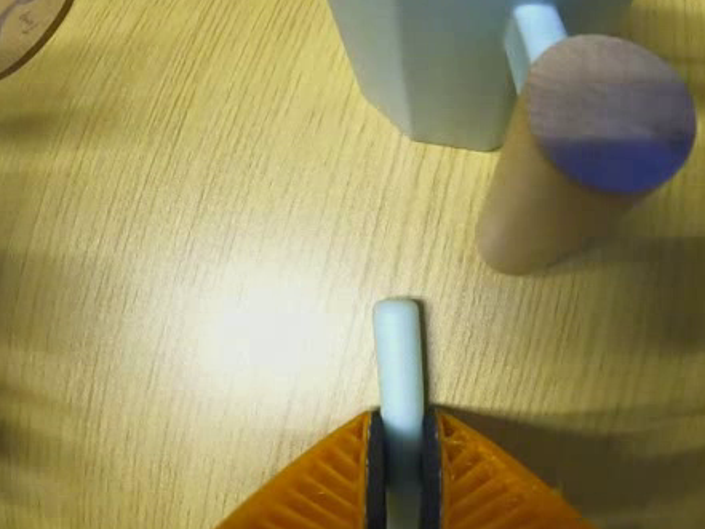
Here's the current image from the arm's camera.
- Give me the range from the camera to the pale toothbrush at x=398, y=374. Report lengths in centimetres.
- Roughly 14.4 cm.
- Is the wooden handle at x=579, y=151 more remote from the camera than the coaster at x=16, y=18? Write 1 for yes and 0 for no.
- 0
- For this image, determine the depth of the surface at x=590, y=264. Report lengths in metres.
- Maybe 0.147 m.
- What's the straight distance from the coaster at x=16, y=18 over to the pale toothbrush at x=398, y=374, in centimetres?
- They're about 25.7 cm apart.
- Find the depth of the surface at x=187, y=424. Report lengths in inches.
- Close to 6.4 in.
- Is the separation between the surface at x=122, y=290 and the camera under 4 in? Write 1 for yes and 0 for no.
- 0
